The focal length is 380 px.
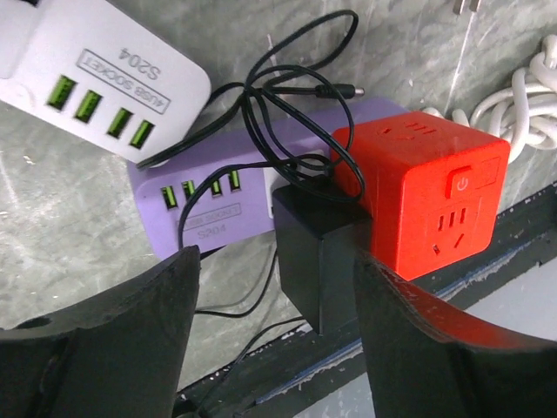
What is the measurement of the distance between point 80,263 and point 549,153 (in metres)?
0.385

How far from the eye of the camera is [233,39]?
7.10 inches

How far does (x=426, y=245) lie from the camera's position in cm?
16.6

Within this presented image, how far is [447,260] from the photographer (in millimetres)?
178

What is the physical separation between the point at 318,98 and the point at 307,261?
0.307ft

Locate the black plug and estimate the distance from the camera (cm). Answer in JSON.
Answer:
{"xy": [318, 256], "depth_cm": 16.8}

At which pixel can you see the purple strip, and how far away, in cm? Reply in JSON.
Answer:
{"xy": [220, 205], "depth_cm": 18.7}

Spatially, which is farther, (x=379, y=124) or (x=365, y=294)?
(x=379, y=124)

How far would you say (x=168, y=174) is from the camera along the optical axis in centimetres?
16.9

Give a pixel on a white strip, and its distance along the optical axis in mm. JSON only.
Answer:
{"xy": [72, 70], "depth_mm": 136}

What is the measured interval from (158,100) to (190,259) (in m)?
0.065

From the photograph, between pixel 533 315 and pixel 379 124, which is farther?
pixel 533 315

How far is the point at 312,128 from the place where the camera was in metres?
0.153

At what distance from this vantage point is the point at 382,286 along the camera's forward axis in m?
0.101

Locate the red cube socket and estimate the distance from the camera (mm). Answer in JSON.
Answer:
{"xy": [423, 196], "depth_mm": 152}

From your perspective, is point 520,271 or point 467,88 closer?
point 467,88

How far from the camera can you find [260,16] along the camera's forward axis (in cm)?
18.0

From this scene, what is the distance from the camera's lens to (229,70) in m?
0.187

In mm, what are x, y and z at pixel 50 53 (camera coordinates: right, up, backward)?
(-78, 53, -131)

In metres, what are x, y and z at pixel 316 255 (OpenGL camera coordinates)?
(0.017, -0.021, -0.169)

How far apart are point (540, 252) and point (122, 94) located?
0.454 metres
